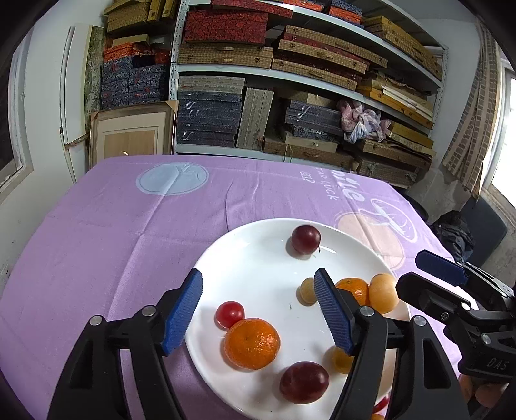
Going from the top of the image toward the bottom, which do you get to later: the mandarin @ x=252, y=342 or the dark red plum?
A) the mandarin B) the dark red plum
A

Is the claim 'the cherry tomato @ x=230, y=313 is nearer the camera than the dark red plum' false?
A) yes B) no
B

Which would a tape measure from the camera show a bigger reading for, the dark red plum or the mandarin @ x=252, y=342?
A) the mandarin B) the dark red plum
B

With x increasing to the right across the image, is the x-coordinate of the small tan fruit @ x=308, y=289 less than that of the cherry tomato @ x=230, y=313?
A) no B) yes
A

